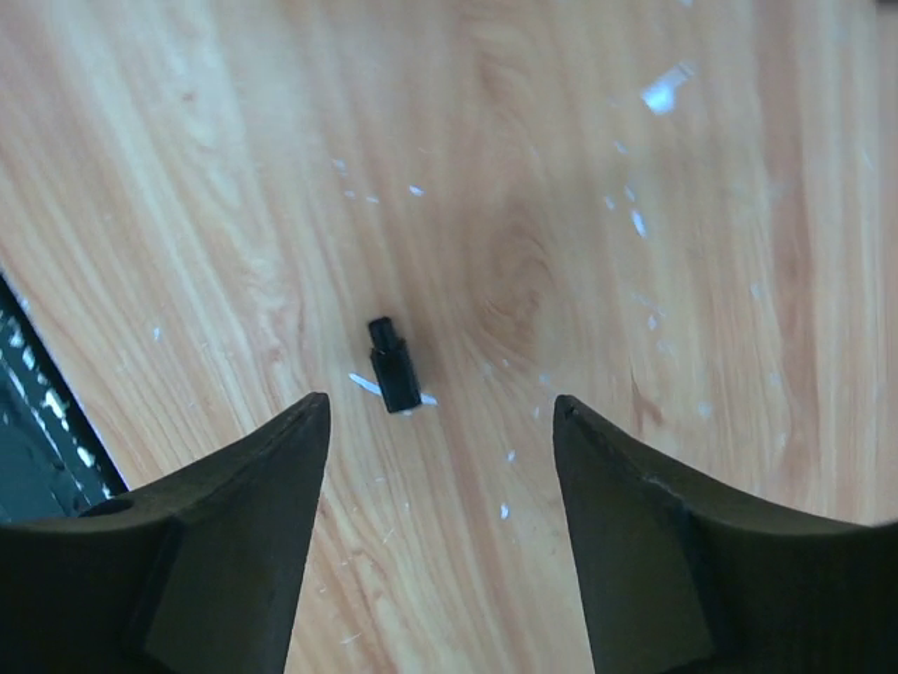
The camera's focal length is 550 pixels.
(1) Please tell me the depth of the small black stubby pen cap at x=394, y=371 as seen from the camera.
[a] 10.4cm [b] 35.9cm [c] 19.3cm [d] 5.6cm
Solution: [c] 19.3cm
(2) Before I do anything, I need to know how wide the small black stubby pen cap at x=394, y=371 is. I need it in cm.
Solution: 1.3cm.
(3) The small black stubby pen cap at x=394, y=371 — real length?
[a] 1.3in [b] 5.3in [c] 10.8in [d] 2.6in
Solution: [a] 1.3in
